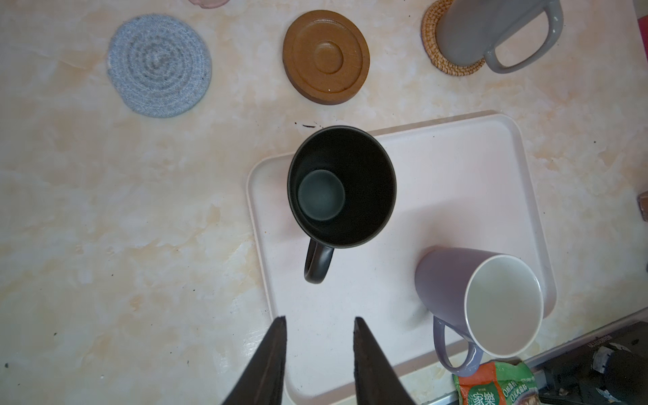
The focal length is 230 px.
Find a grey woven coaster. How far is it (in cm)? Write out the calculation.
Pixel: (158, 54)
Opposite edges: (117, 91), (200, 38)
Span in the image = √((200 - 117)² + (91 - 38)²) = 98 px
True span ≈ 10.5 cm
Distance = focal length · true span / span in the image = 230 · 10.5 / 98 = 24.6 cm
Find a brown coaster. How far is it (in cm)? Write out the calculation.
Pixel: (325, 44)
Opposite edges: (282, 57), (369, 57)
Span in the image = 369 - 282 = 87 px
True span ≈ 10.9 cm
Distance = focal length · true span / span in the image = 230 · 10.9 / 87 = 28.8 cm
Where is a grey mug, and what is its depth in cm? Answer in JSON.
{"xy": [476, 24], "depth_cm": 26.3}
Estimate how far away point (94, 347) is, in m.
0.230
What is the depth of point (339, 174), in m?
0.263
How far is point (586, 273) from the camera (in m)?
0.337
